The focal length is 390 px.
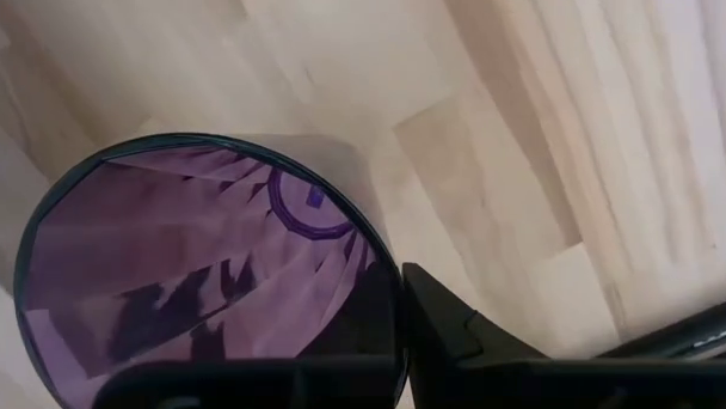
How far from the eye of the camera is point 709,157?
28.4 cm

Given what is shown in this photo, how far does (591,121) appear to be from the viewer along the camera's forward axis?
27.4 centimetres

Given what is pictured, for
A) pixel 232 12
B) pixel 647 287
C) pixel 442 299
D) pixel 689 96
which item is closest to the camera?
pixel 442 299

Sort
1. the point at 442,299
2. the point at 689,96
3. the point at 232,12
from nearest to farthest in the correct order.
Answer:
1. the point at 442,299
2. the point at 232,12
3. the point at 689,96

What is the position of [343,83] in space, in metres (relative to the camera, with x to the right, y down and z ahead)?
(-0.013, -0.082, 0.263)

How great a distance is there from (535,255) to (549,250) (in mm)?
12

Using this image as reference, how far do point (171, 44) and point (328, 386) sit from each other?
0.28 m

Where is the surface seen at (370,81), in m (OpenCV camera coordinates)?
(0.005, -0.083, 0.263)

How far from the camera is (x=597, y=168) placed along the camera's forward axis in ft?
0.94

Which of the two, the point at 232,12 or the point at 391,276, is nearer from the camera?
the point at 391,276

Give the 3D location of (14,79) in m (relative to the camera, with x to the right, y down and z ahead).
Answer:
(-0.229, -0.082, 0.257)

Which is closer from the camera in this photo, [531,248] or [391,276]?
[391,276]

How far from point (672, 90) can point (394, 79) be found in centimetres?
19.6

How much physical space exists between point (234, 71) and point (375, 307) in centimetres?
23.0

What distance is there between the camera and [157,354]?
13.4cm

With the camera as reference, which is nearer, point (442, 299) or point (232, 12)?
point (442, 299)

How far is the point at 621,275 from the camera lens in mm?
319

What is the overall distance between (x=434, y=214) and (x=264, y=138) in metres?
0.14

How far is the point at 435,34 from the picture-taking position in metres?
0.25

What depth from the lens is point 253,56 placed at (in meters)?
0.26

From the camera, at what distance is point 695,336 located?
0.33m

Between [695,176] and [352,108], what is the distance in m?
0.27

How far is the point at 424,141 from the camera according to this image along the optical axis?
0.28 meters
